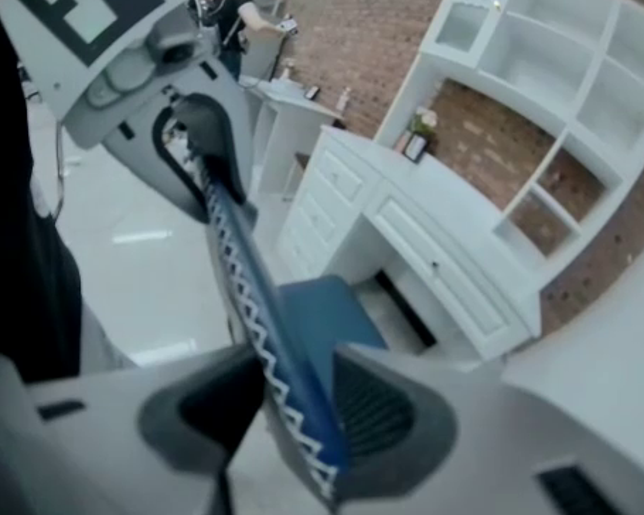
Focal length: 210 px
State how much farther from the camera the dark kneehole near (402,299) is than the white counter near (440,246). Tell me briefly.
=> Around 802 mm deeper.
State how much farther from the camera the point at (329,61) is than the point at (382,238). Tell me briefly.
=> Around 420 mm deeper.
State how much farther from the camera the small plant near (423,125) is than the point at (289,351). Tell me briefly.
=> Around 884 mm deeper.
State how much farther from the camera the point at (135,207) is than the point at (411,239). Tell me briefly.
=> Around 368 mm deeper.
